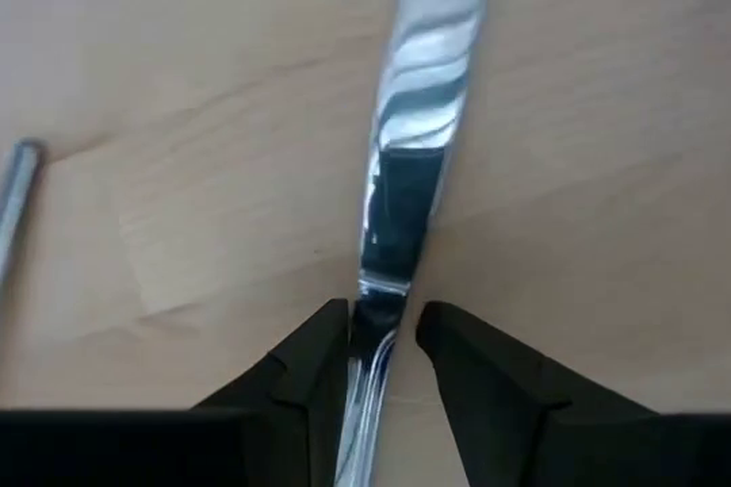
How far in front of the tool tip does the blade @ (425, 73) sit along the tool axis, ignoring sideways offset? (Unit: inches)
Looks like 0.2 in.
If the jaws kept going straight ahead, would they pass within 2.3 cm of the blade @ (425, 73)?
no
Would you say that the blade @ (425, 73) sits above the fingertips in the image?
Yes.
